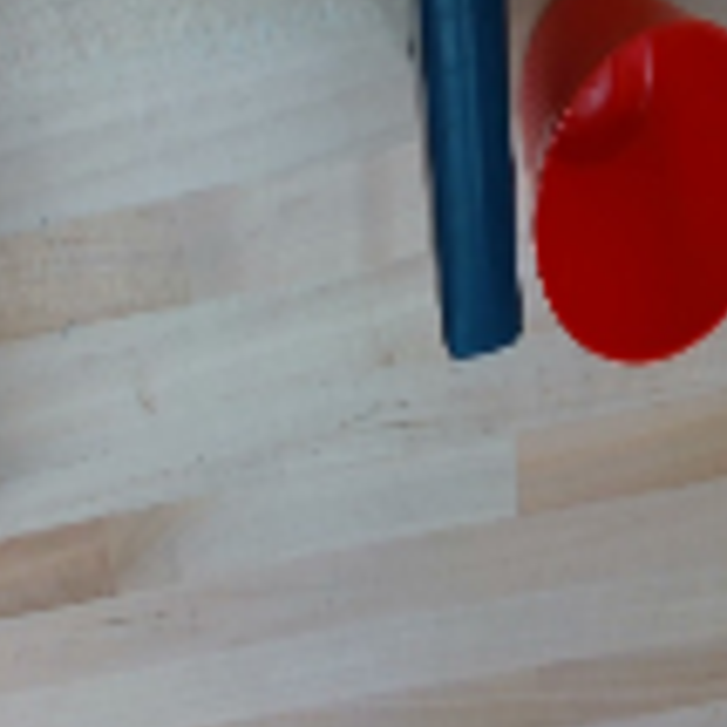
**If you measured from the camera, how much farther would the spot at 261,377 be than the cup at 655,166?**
Roughly 52 mm farther from the camera.

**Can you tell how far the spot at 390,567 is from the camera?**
I'd estimate 378 mm.

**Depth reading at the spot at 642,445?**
Approximately 359 mm.

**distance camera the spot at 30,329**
324 mm or so.

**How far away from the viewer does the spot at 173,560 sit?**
369 mm from the camera.

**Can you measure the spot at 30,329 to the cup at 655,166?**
Estimated: 233 mm.

